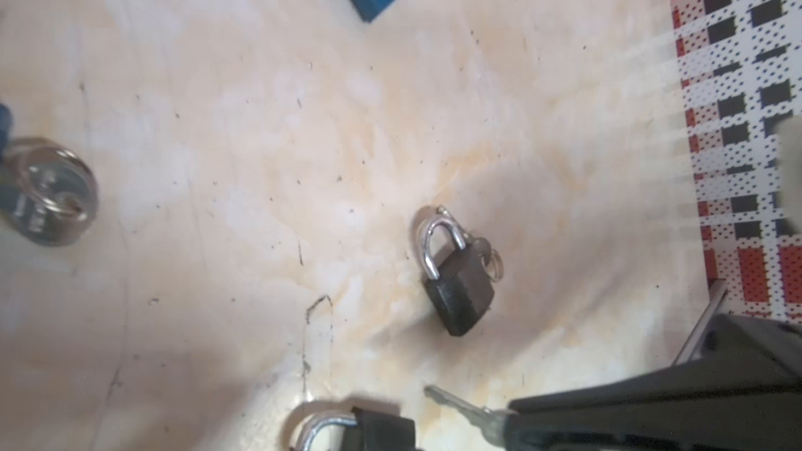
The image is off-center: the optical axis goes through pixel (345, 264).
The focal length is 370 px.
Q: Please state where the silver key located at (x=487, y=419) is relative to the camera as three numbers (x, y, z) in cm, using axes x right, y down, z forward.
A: (4.9, 5.4, 13.7)
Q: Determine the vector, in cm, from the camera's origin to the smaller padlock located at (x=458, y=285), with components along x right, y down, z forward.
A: (4.6, 0.9, 16.6)
